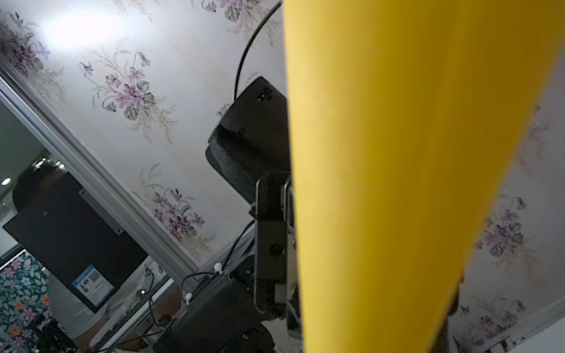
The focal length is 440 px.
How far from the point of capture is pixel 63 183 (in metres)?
0.884

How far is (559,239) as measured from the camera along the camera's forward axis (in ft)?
2.349

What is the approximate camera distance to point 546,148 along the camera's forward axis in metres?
0.671

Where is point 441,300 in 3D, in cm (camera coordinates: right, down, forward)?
(2.2, 1.6, 6.1)

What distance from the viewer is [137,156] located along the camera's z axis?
2.532ft

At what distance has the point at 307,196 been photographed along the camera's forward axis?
0.217 feet

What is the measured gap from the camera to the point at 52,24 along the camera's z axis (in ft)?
2.335

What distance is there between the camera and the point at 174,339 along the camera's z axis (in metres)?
0.484

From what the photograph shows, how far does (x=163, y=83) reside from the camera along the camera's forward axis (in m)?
0.723

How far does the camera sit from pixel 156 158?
769 millimetres
